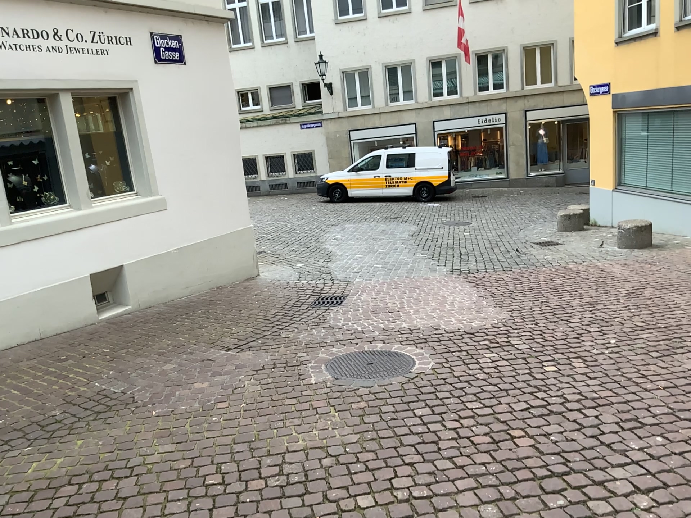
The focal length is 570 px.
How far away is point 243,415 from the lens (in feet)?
12.1

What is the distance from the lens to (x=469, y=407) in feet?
11.6

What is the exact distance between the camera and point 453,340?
4.95m

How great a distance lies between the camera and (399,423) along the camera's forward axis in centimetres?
340

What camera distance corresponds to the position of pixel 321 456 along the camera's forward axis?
3.08 metres

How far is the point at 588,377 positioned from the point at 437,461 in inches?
60.3

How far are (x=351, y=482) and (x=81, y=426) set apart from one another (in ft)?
6.52

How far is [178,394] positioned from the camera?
4176mm

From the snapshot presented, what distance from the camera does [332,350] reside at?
16.0 feet

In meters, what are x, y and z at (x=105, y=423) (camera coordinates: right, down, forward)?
(-1.54, 1.08, 3.75)

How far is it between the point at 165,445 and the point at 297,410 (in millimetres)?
840

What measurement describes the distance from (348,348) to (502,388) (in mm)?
1515

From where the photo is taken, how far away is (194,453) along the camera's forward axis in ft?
10.6

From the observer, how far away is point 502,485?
2.65 metres

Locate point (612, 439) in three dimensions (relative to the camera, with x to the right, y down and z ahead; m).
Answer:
(1.43, 0.94, 2.99)

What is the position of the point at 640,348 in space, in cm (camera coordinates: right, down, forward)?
(229, 68, 436)
